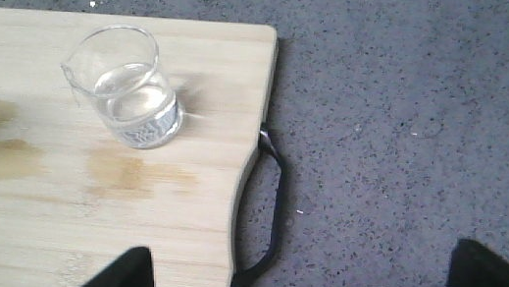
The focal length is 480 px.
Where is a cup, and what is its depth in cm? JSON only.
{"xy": [125, 93], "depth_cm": 25.5}
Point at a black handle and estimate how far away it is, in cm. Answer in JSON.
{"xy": [242, 279], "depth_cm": 25.9}
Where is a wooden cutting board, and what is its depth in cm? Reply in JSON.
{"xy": [77, 197], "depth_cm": 28.2}
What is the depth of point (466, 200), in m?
0.295
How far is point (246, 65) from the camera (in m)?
0.329
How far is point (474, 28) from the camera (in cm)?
36.6
